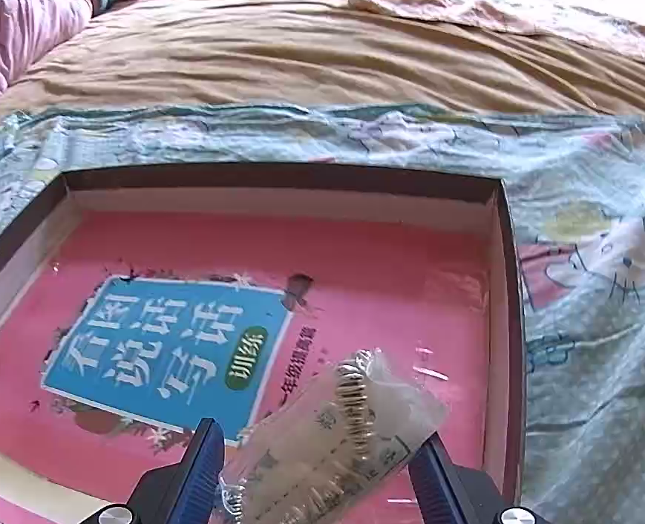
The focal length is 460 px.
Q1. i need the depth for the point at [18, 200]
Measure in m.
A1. 0.348 meters

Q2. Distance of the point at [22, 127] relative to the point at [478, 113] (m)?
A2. 0.566 meters

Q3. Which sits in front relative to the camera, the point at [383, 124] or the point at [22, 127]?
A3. the point at [383, 124]

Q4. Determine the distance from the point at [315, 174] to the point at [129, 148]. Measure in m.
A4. 0.217 meters

